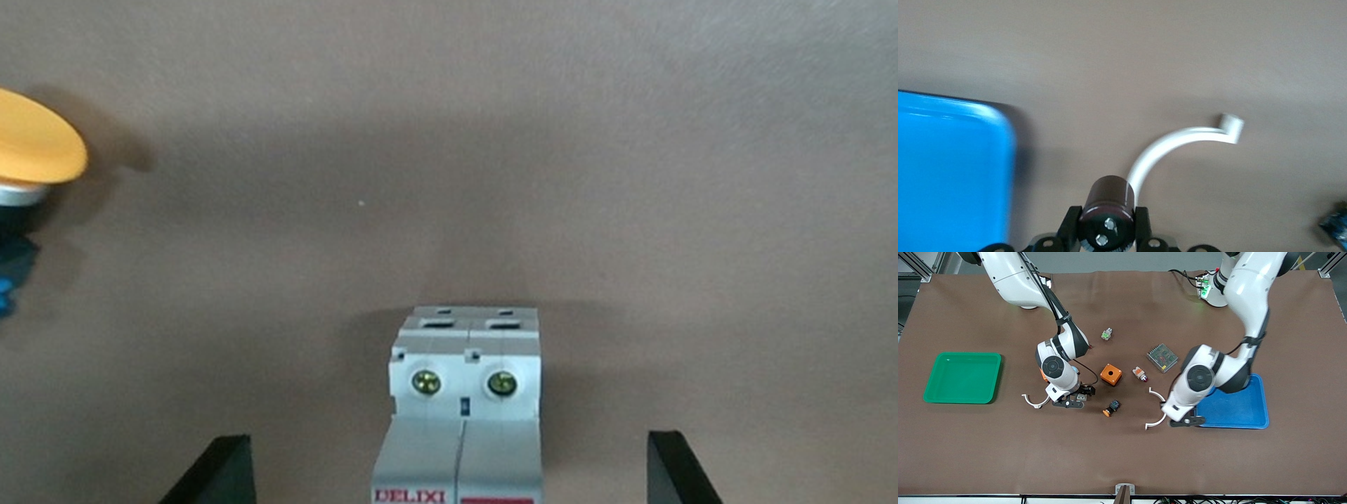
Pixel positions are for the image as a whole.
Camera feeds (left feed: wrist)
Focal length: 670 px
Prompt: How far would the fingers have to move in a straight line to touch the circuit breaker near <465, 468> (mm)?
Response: 21

